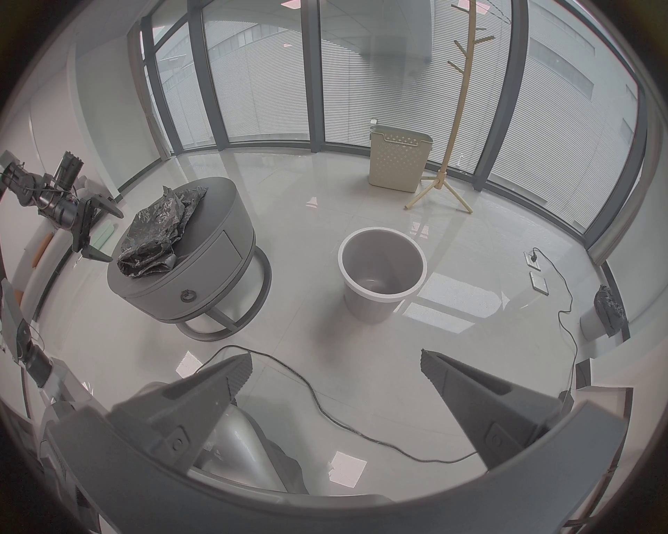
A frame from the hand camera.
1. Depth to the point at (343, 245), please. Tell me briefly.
Approximately 47.9 cm.
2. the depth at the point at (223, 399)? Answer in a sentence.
Its depth is about 6.1 cm.
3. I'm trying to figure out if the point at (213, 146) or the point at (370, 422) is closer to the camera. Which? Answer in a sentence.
The nearer one is the point at (370, 422).
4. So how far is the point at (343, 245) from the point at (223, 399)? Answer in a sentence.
I'd say 44.0 cm.
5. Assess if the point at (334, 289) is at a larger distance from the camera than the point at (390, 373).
Yes
